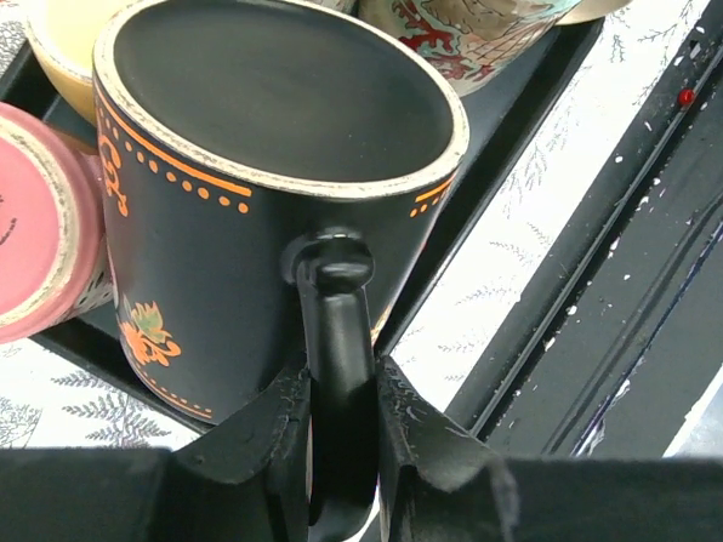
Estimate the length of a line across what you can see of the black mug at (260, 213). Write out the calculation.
Real size ≈ 8.3 cm
Edges: (102, 157), (410, 266)
Size in the image = √((410 - 102)² + (266 - 157)²) = 327 px
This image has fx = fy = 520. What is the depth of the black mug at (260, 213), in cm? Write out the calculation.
Distance from the camera = focal length · real size / size in the image = 520 · 8.3 / 327 = 13.2 cm
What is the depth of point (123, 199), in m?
0.128
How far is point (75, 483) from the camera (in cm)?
3.3
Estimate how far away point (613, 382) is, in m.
0.348
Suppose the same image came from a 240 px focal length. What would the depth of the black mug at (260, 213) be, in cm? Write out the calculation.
Distance from the camera = focal length · real size / size in the image = 240 · 8.3 / 327 = 6.1 cm
